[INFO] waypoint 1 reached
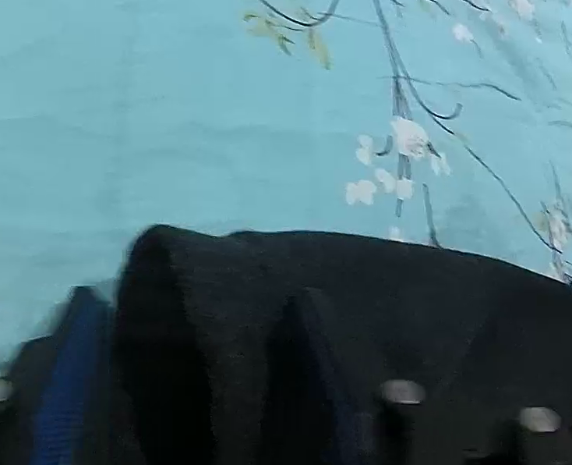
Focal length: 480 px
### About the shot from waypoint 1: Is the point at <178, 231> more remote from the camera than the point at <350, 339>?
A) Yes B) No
A)

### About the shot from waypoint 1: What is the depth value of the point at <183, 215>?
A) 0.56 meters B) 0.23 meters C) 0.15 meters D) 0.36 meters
C)

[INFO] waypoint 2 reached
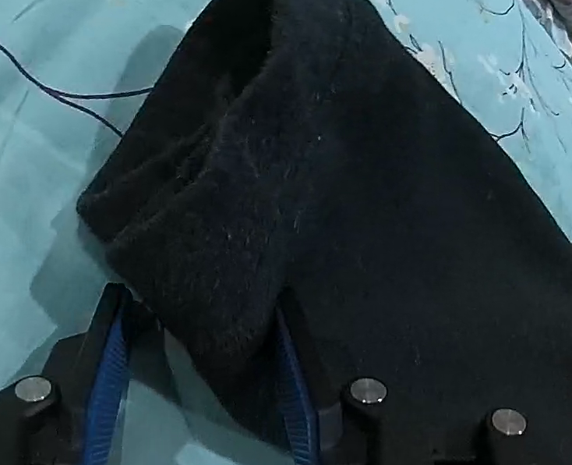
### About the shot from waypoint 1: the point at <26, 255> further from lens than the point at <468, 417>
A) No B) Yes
B)

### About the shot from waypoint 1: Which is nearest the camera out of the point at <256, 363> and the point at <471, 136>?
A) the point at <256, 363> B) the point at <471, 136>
A)

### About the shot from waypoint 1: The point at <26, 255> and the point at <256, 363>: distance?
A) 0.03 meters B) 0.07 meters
B)

